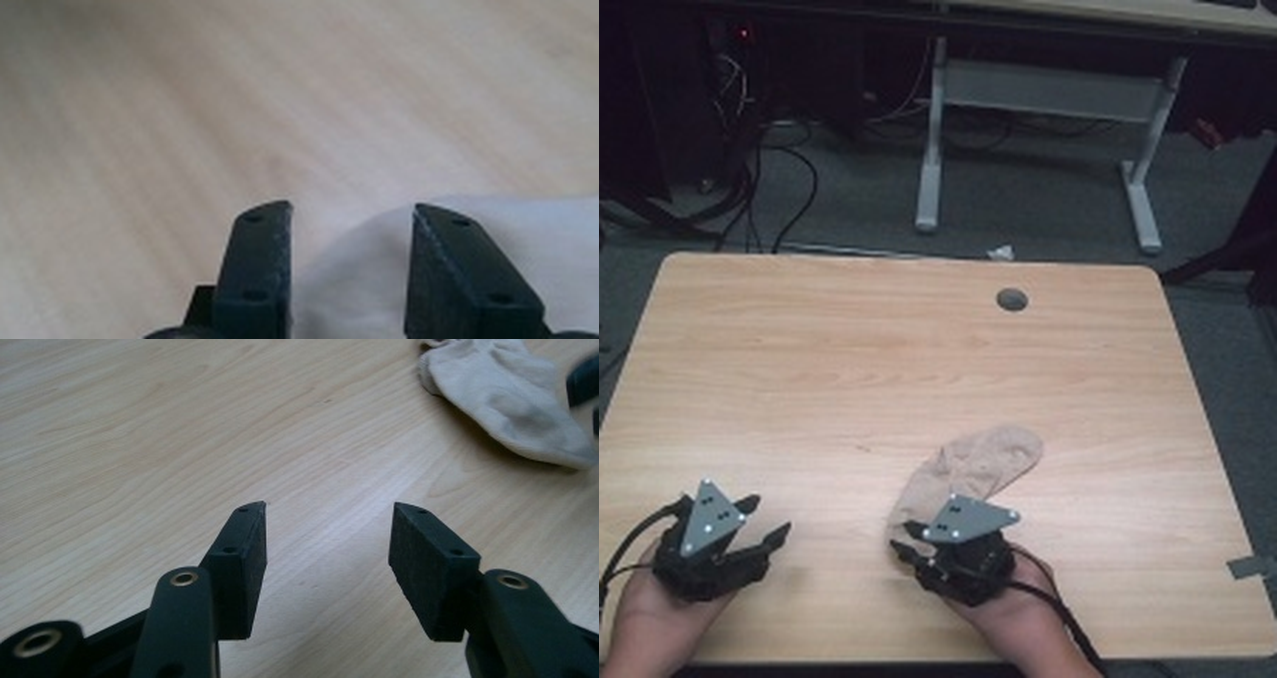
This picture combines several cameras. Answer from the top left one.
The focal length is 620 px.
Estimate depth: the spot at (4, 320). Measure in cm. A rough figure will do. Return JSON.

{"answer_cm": 15}

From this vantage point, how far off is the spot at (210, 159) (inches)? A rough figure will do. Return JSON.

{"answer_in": 7}

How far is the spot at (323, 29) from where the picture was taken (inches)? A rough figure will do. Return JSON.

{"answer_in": 9}

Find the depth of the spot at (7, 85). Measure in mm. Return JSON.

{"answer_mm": 206}

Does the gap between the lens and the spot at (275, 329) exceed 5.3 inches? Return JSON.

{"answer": false}

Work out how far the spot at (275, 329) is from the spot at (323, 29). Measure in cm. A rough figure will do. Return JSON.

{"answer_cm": 16}

